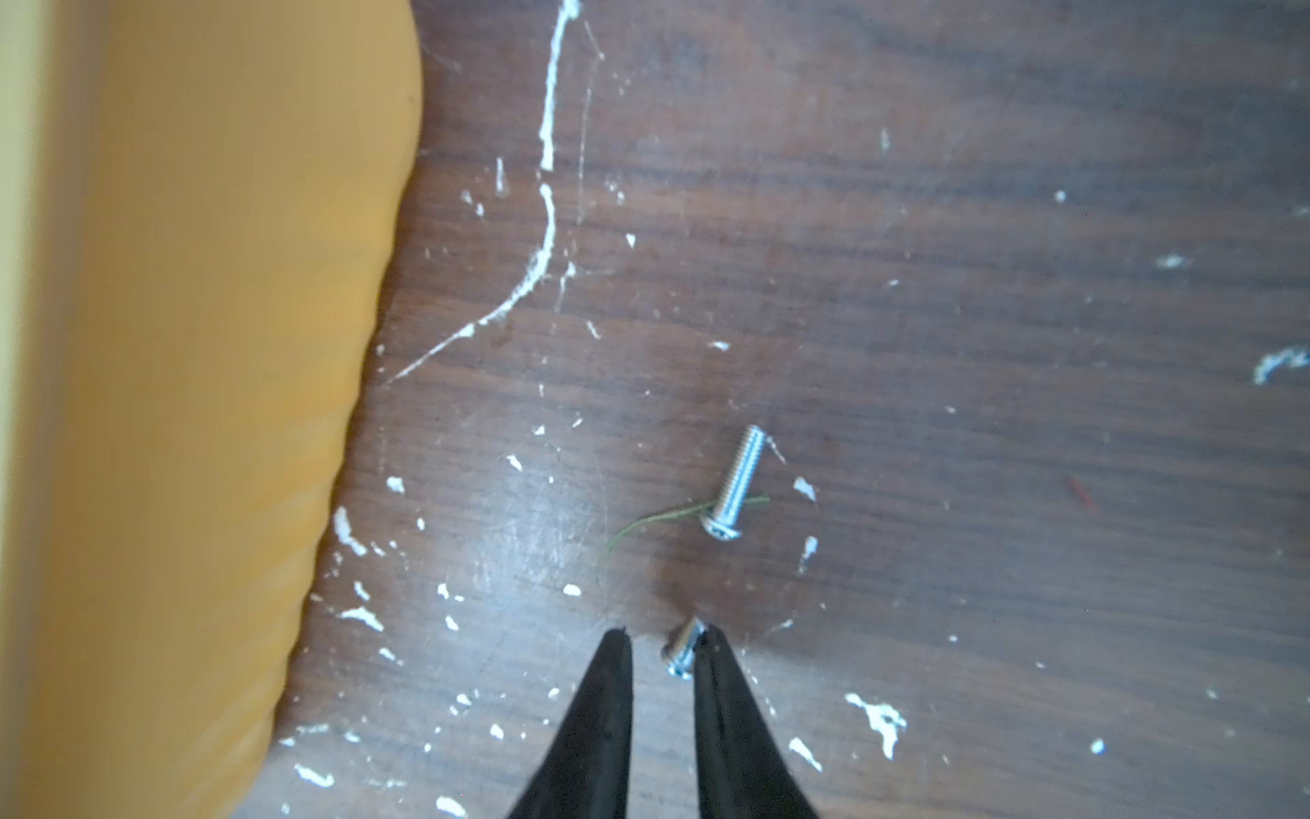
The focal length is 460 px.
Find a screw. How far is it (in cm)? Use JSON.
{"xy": [716, 521], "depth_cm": 9.8}
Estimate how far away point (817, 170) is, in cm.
9.1
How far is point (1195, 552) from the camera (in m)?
0.097
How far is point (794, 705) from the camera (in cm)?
11.2
